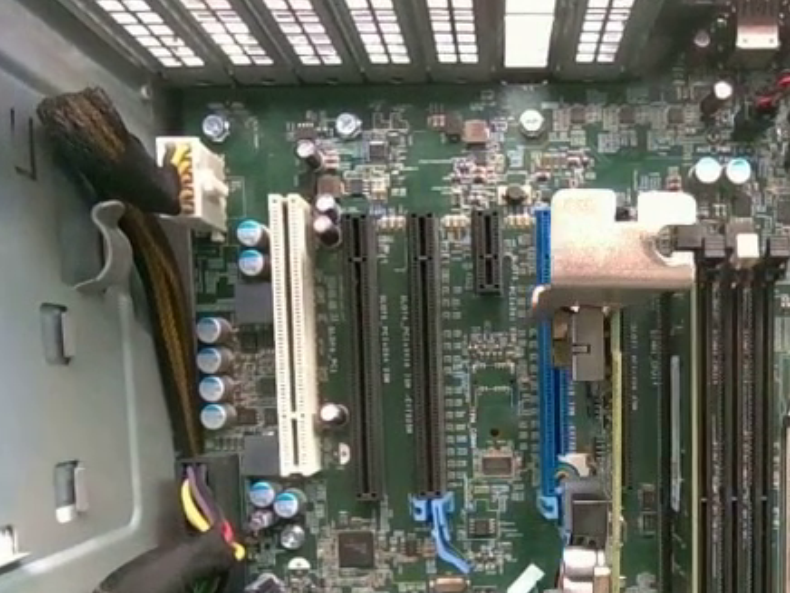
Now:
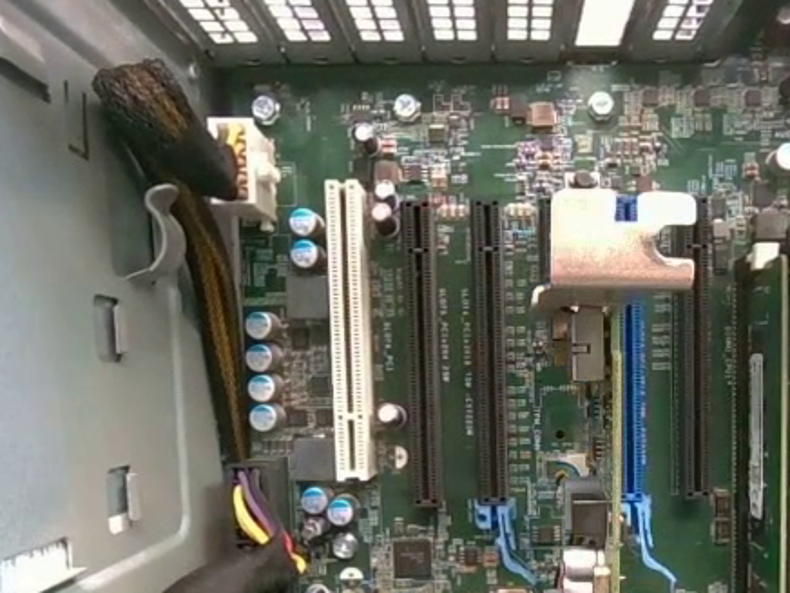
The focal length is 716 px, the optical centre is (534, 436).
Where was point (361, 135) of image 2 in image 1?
[302, 152]
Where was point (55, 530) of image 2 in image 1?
[1, 518]
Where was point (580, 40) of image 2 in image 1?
[508, 62]
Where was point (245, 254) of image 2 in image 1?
[197, 263]
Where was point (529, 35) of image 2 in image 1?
[459, 58]
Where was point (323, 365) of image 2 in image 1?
[271, 367]
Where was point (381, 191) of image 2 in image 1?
[322, 204]
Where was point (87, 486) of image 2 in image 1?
[35, 479]
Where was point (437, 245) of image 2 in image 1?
[378, 254]
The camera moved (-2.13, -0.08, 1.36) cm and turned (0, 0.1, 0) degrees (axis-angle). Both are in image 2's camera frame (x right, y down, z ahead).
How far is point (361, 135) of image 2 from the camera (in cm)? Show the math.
In image 1: (302, 152)
Lens distortion: small
Corrected for the turn = (302, 152) rotated by (0, -0.1, 0) degrees = (301, 152)
Disparity in x = 301 - 361 = -60 px
Pixels from centre = 301 - 534 = -233 px
Depth = (focal length * move right - pixels from centre * move ahead) / disparity = (716 * (-2.13) - (-233) * 1.36) / (-60) = (-1525.08 - (-316.88)) / (-60) = -1208.2 / (-60) = 20.1 cm
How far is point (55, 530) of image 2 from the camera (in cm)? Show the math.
In image 1: (1, 518)
Lens distortion: too large to triangulate
Depth by eye ~ 13.8 cm
